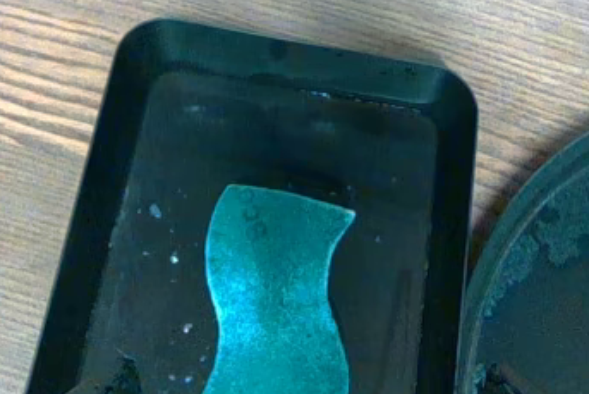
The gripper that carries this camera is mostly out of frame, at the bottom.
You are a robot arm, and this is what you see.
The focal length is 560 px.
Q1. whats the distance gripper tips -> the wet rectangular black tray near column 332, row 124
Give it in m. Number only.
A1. 0.236

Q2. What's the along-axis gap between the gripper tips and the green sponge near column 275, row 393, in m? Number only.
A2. 0.114

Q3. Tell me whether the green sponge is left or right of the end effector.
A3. left

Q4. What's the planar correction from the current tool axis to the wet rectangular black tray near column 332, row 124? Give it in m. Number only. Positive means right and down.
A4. 0.012, 0.033

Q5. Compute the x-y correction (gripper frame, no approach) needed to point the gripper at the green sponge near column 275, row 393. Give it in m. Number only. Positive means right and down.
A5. -0.016, 0.118

